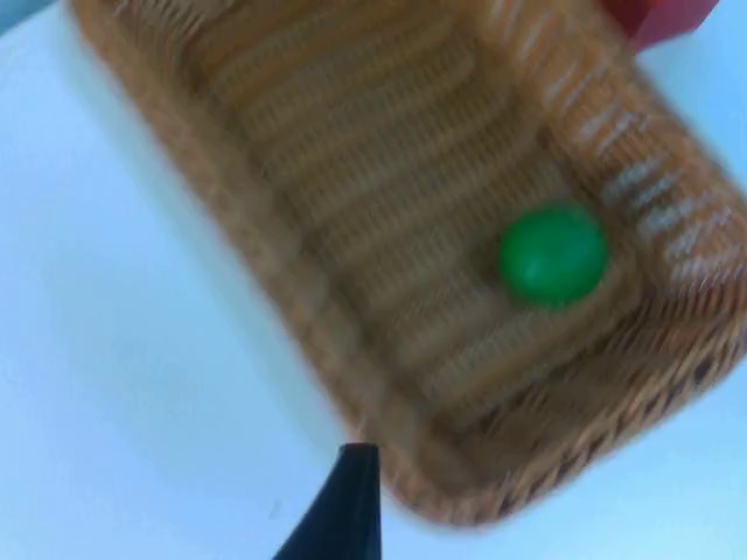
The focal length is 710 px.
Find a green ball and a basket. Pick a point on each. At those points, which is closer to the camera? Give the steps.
Green ball: pixel (554, 256), depth ~ 32.7 cm
Basket: pixel (293, 303), depth ~ 27.4 cm
Comparison: 27.4 < 32.7
Closer to the camera: basket
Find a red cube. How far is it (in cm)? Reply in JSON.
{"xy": [660, 18], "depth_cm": 34.3}
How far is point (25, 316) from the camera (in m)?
0.339
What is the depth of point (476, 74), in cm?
35.6
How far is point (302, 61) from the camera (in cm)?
35.4
